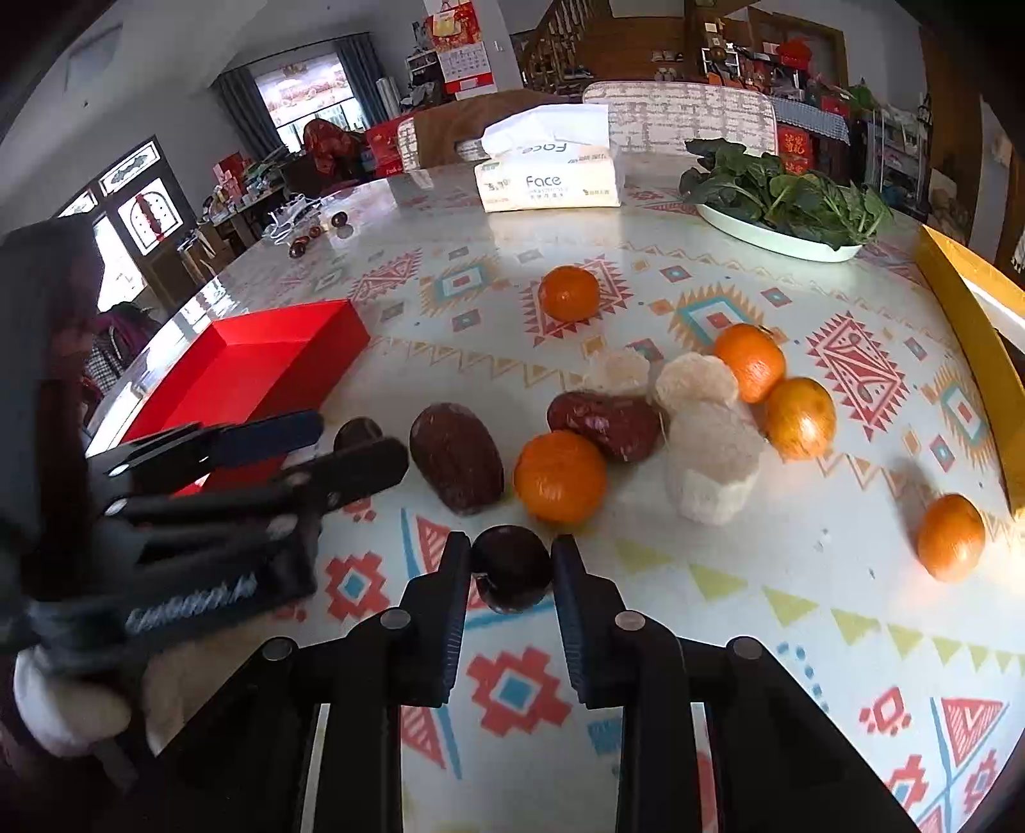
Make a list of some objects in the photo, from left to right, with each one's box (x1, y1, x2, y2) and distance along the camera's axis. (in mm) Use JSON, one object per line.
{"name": "red open box", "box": [122, 301, 369, 488], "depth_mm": 282}
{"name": "dried red date", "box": [409, 403, 504, 515], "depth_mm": 144}
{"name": "tissue pack", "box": [475, 142, 622, 213], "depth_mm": 300}
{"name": "dried red date", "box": [547, 392, 662, 462], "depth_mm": 136}
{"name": "white oval plate", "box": [696, 204, 862, 263], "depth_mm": 218}

